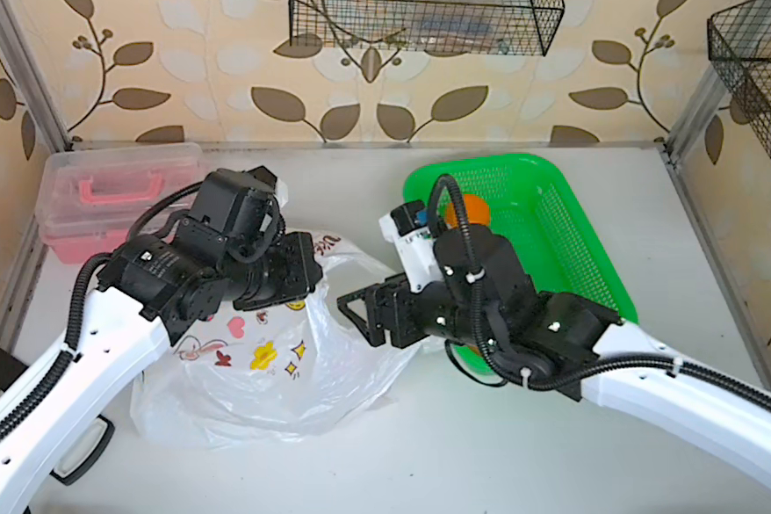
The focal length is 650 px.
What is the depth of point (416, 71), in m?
1.15
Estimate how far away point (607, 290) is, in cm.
93.3
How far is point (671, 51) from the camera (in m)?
1.10
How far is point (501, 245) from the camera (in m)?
0.57
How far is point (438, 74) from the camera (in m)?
1.14
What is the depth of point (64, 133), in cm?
125.2
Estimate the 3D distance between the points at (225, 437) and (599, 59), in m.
0.87
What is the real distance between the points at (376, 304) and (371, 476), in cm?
30.5
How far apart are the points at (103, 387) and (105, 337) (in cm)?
3.6
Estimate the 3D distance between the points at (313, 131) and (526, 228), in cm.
43.8
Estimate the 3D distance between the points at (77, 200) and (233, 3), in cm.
39.4
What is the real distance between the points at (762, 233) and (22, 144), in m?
1.25
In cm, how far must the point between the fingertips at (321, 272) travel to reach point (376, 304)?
10.4
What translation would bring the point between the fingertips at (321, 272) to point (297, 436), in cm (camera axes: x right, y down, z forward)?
-3.0, 20.0, 2.7
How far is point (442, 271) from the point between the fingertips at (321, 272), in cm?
20.9
